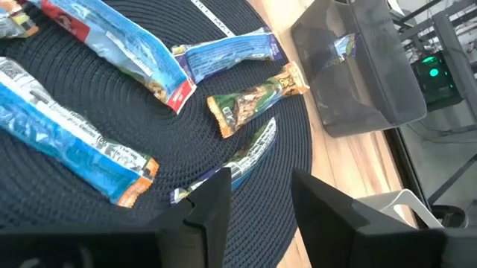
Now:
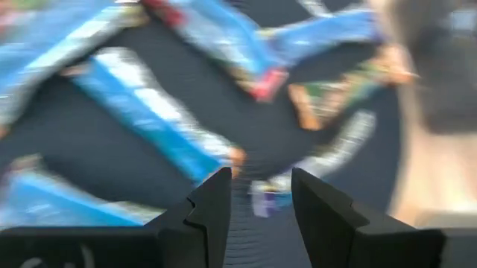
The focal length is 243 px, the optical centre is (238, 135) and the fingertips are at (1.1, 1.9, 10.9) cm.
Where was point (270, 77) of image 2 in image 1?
[183, 91]
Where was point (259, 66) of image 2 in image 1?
[173, 81]
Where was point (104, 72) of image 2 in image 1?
out of view
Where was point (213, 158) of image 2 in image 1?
[130, 170]
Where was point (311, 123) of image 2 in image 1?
[226, 131]
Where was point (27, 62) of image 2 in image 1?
out of view
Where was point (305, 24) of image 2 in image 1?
[213, 42]
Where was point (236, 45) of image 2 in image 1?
[148, 60]
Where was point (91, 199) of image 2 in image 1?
out of view
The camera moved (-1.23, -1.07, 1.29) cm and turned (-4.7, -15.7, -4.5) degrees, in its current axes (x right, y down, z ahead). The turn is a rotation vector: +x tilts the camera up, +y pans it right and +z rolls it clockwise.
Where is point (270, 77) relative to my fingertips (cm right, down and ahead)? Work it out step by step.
Match in image 1: (183, 91)
Lens distortion: small
Corrected for the turn = (183, 91) rotated by (4.7, 15.7, 4.5) degrees = (254, 70)
Disparity in x = 254 - 270 = -16 px
Pixels from centre = 254 - 238 = 16 px
Depth = (focal length * move right - pixels from centre * move ahead) / disparity = (243 * (-1.23) - 16 * 1.29) / (-16) = (-298.89 - 20.64) / (-16) = -319.53 / (-16) = 20.0 cm
Right of the camera = (x - centre x) * depth / focal length = (270 - 238) * 20.0 / 243 = 2.6 cm
Down from the camera = (y - centre y) * depth / focal length = (77 - 135) * 20.0 / 243 = -4.8 cm
Offset = (right, down, depth) - fingertips = (2.6, -4.8, 20.0) - (1.1, 1.9, 10.9) = (1.5, -6.7, 9.1) cm
Would the fingertips close on that exact spot? no
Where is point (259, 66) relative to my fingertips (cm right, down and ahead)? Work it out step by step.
Match in image 1: (173, 81)
Lens distortion: small, but the shift is too small to rely on once the turn is undone
Depth by eye ~ 19.5 cm
Right of the camera = (x - centre x) * depth / focal length = (259 - 238) * 19.5 / 243 = 1.7 cm
Down from the camera = (y - centre y) * depth / focal length = (66 - 135) * 19.5 / 243 = -5.5 cm
Offset = (right, down, depth) - fingertips = (1.7, -5.5, 19.5) - (1.1, 1.9, 10.9) = (0.6, -7.4, 8.6) cm
Would the fingertips close on that exact spot? no
